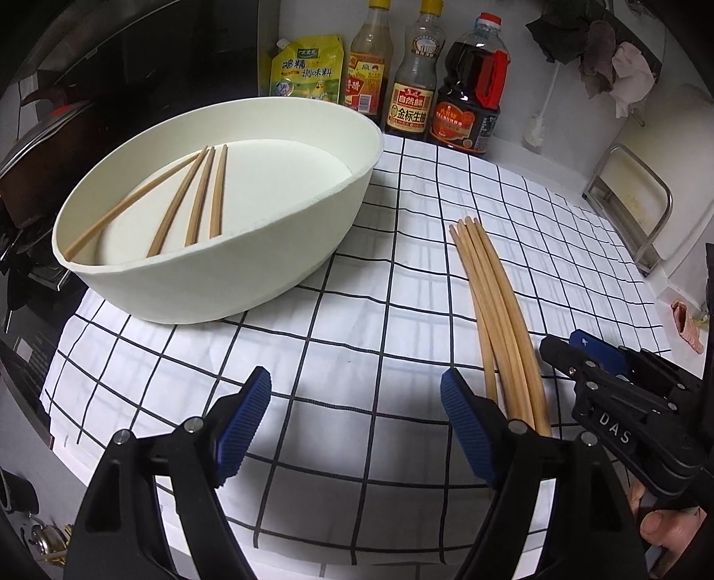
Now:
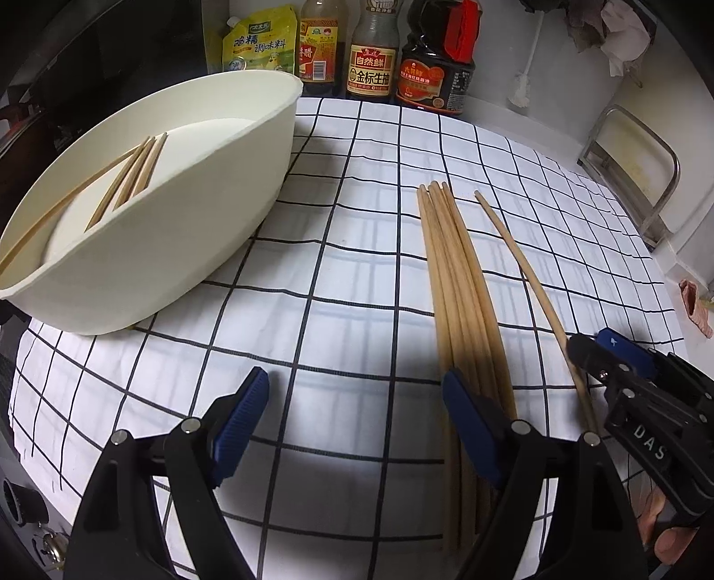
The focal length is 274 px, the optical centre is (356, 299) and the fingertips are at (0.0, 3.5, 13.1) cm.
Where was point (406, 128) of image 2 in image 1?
[442, 166]
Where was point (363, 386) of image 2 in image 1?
[431, 369]
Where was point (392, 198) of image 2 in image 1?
[438, 229]
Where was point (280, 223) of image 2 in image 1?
[353, 243]
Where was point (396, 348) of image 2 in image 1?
[452, 344]
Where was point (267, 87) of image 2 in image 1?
[339, 126]
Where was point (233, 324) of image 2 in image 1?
[328, 321]
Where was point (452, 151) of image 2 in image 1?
[479, 189]
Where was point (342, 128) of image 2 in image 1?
[388, 162]
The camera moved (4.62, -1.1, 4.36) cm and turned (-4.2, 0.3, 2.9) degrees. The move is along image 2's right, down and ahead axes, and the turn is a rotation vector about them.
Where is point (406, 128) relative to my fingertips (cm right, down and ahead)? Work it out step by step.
In image 1: (442, 166)
Lens distortion: too large to triangulate
Estimated depth ≈ 26.1 cm
Right of the camera ≈ 5.7 cm
Down from the camera ≈ -19.4 cm
From the fingertips = (right, down, depth) − fingertips = (5.7, -19.4, 26.1) − (0.0, 3.5, 13.1) = (5.7, -22.9, 13.0) cm
Is that point where the fingertips would close? no
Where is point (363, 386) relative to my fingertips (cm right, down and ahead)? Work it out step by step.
In image 1: (431, 369)
Lens distortion: too large to triangulate
Estimated depth ≈ 12.5 cm
Right of the camera ≈ 0.4 cm
Down from the camera ≈ 4.1 cm
From the fingertips = (right, down, depth) − fingertips = (0.4, 4.1, 12.5) − (0.0, 3.5, 13.1) = (0.4, 0.6, -0.6) cm
Is that point where the fingertips would close? yes
